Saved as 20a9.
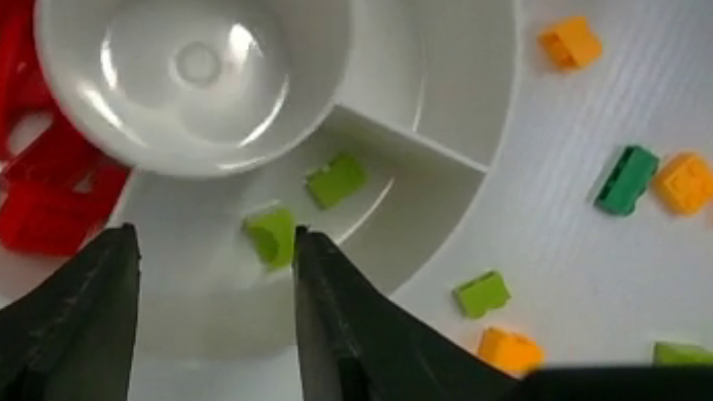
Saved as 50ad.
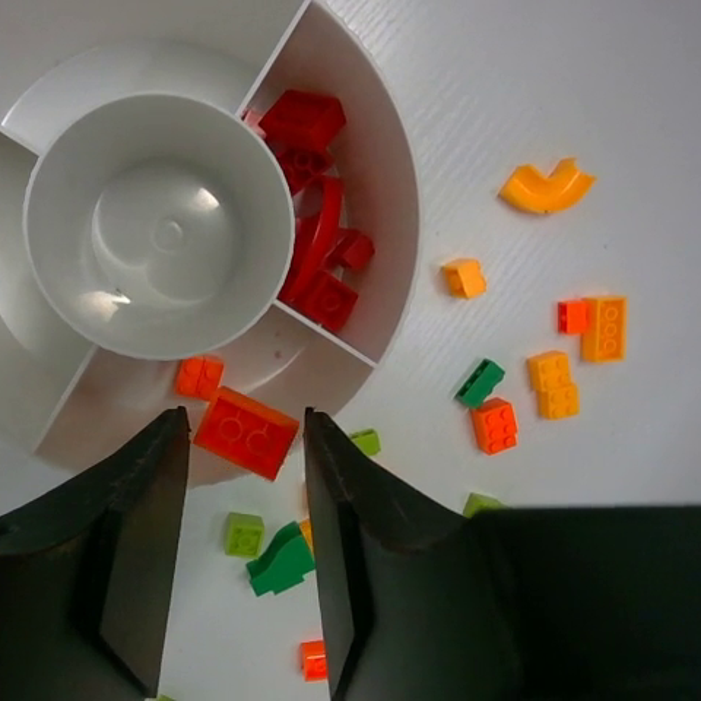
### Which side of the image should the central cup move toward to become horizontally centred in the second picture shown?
right

